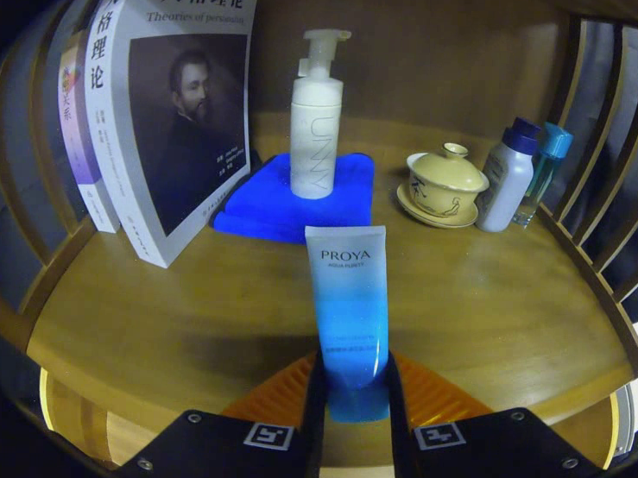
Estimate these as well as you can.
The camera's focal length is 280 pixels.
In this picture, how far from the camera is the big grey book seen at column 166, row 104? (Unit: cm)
14.5 centimeters

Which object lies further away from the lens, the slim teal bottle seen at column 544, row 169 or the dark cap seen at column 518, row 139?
The slim teal bottle

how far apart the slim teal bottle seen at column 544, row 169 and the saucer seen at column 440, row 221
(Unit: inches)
5.6 inches

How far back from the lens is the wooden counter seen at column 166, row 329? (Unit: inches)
6.3 inches

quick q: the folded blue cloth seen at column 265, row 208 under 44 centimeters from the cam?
Yes

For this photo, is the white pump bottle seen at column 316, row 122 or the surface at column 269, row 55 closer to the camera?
The white pump bottle seen at column 316, row 122

